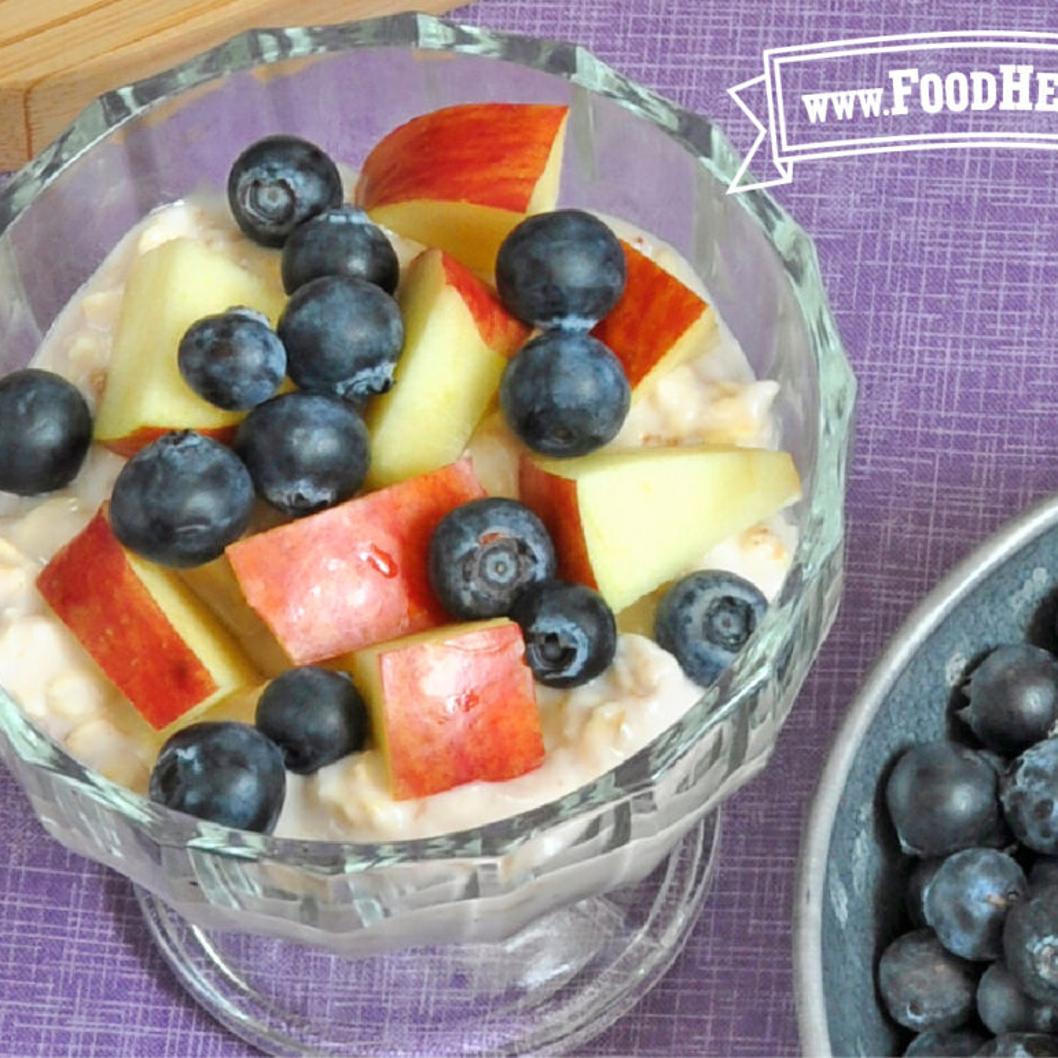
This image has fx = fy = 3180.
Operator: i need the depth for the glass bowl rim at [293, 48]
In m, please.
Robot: ~0.378 meters
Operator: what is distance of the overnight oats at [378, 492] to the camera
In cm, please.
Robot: ~33.6 centimeters
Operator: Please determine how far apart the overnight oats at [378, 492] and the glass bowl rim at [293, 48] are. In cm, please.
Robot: ~6.9 centimeters
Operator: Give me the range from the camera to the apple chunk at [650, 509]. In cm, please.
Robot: ~33.9 centimeters
